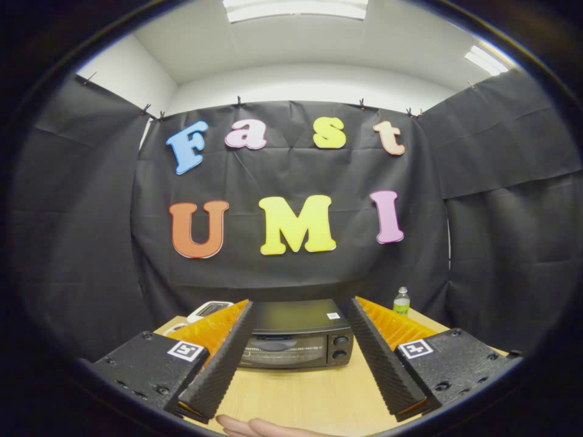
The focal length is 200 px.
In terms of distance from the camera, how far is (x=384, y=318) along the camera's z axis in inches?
3.76

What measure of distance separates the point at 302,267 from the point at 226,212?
0.47 metres

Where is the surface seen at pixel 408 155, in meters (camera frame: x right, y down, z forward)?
(0.755, -0.488, 1.079)

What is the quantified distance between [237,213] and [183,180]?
0.40 metres

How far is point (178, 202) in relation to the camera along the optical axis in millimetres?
933

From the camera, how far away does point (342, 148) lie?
1.09 metres

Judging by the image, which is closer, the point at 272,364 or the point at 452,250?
the point at 272,364

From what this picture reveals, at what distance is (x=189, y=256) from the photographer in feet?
2.81

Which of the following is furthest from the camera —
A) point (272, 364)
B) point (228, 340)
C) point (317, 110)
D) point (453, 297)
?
point (317, 110)

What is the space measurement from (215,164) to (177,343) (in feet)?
3.57

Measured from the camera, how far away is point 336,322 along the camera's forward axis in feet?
1.35

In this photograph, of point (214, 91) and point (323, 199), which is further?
point (214, 91)

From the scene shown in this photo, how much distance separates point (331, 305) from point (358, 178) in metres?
0.79

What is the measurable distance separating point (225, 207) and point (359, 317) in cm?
92.2

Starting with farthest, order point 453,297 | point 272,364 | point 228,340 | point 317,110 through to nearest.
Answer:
point 317,110
point 453,297
point 272,364
point 228,340

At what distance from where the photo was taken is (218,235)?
2.954 ft

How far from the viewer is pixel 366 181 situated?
103.5cm

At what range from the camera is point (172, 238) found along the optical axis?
87.9 centimetres

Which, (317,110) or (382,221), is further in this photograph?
(317,110)

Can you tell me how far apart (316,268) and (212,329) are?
829mm

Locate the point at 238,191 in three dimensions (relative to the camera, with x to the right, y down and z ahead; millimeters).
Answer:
(-265, -157, 973)

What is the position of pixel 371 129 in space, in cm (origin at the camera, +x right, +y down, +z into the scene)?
(52.6, -69.7, 114.1)

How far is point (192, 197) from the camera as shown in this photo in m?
0.94
